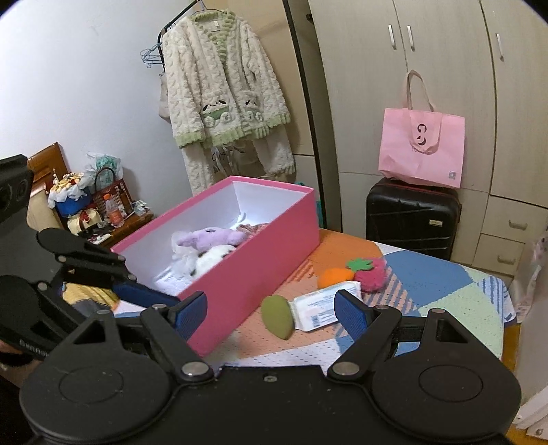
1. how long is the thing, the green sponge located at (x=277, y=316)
0.060 meters
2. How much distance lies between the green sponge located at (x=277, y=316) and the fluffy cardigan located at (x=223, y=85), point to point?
0.996 meters
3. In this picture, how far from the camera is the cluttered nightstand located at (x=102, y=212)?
1.132 meters
